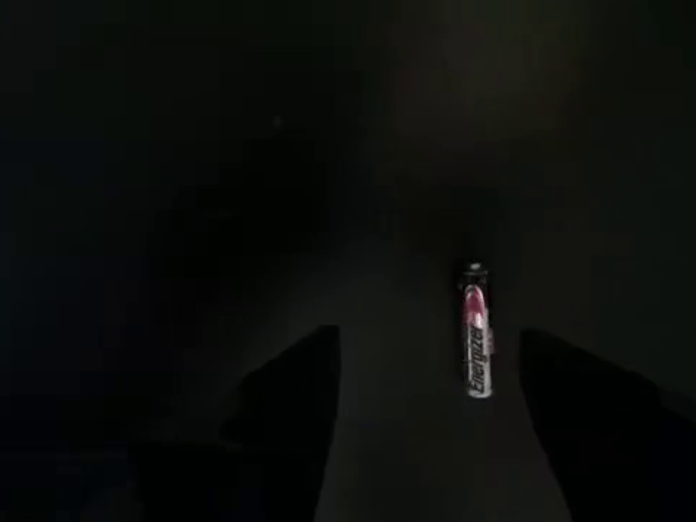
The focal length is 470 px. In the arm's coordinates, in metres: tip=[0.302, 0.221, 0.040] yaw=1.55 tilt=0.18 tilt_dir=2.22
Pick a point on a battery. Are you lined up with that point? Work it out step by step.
Battery: at (476, 334)
Going straight down, the gripper lands at: (402, 302)
Offset right in the image ≈ 0.022 m
Offset up in the image ≈ -0.011 m
Image right, in the arm's axes = (cos(yaw), sin(yaw)) = (cos(1.55), sin(1.55)) = (0.021, 1.000)
Image up, in the arm's axes = (-sin(yaw), cos(yaw)) = (-1.000, 0.021)
Move = offset right · image right + offset up · image up = 0.022 · (0.021, 1.000) + (-0.011) · (-1.000, 0.021) = (0.011, 0.022) m
Target = tip + move = (0.302, 0.221) + (0.011, 0.022) = (0.313, 0.243) m
Length of the move = √(0.011² + 0.022²) = 0.025 m
Lined up (within 0.02 m)? 0.025 ≥ 0.02, so no
